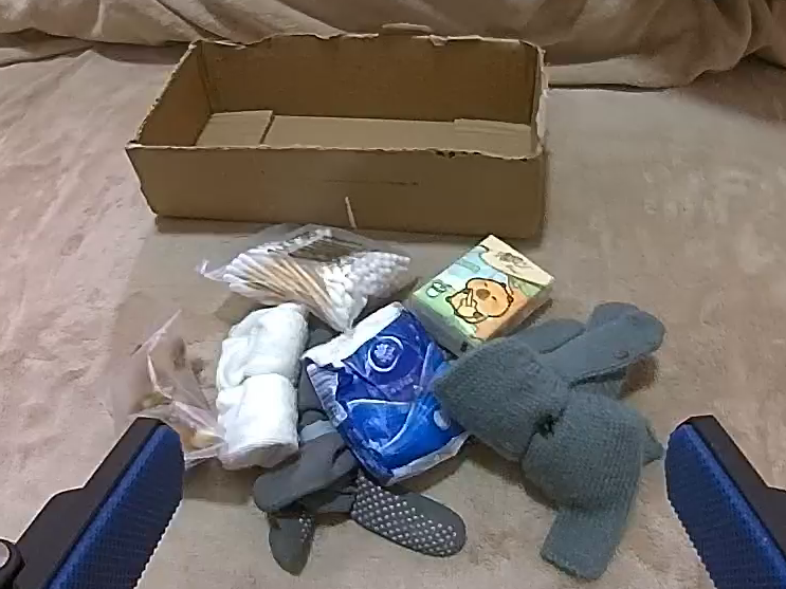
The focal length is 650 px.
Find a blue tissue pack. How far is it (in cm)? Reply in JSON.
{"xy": [371, 379], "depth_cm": 29.1}
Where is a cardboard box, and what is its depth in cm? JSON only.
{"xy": [454, 130], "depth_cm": 46.1}
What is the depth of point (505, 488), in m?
0.29
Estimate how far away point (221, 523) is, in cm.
28.4
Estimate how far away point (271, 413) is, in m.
0.28
